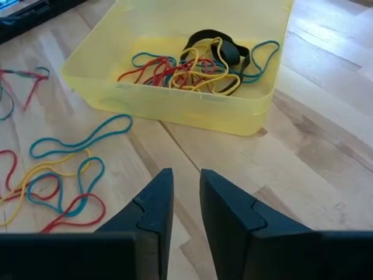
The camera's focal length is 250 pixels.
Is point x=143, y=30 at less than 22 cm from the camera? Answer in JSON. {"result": false}
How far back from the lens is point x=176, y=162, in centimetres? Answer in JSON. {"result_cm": 27.9}
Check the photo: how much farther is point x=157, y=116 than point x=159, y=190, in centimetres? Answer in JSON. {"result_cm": 22.4}
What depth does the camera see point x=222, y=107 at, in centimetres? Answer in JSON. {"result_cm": 24.8}
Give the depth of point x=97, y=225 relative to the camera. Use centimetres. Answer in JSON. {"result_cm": 25.0}
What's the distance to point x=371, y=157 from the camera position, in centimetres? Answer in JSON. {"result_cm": 24.8}
